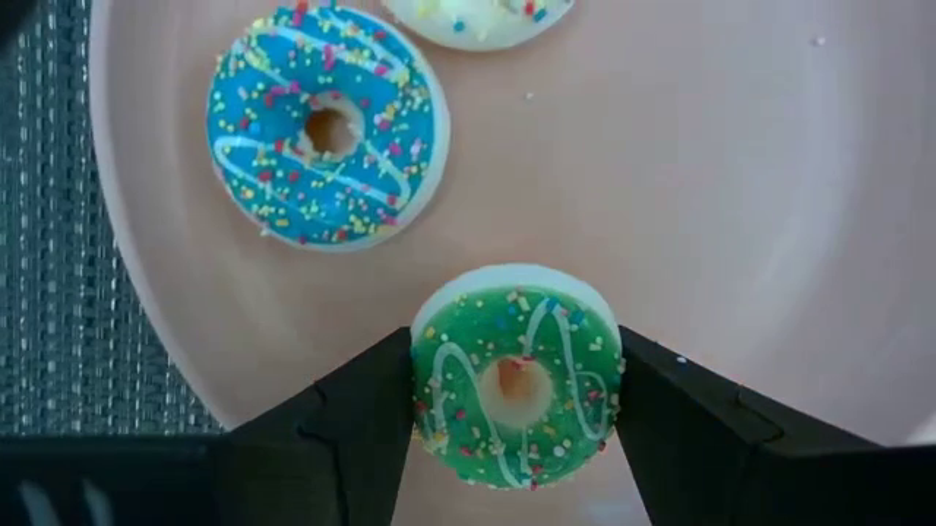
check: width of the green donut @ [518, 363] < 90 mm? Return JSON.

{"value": true}

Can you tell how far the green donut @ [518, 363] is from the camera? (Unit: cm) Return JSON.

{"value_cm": 8.5}

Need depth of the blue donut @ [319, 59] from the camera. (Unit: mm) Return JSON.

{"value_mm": 78}

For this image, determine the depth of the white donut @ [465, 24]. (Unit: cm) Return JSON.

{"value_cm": 8.3}

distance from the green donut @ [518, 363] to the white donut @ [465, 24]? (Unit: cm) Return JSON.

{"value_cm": 6.1}

